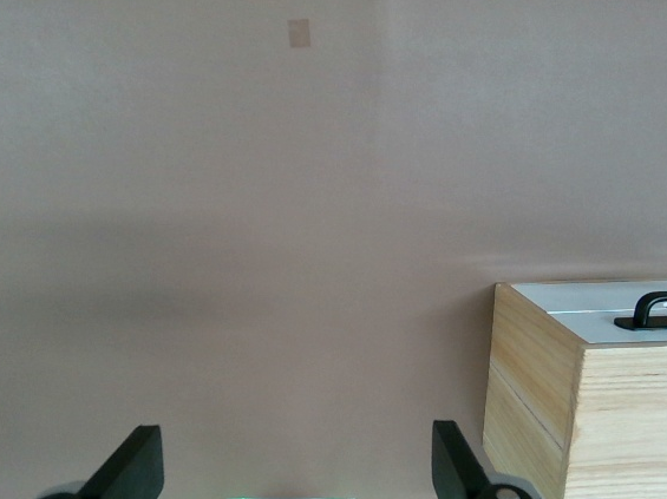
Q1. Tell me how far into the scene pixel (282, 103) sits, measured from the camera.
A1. approx. 54.2 cm

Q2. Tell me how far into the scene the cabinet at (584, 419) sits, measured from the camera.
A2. approx. 43.0 cm

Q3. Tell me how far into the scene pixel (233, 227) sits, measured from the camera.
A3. approx. 57.3 cm

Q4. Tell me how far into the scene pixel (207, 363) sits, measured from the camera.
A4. approx. 61.6 cm

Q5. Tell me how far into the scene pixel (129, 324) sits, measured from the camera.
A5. approx. 59.7 cm

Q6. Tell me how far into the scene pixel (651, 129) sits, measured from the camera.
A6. approx. 56.9 cm

